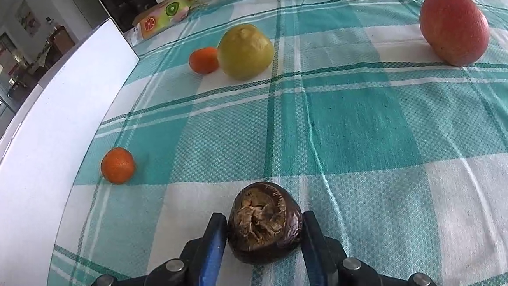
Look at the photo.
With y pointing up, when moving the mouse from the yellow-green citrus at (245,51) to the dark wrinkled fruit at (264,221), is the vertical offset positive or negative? Negative.
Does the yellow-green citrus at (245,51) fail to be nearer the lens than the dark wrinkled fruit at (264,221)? Yes.
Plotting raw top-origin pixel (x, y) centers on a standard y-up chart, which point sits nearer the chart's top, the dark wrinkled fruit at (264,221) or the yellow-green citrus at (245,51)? The dark wrinkled fruit.
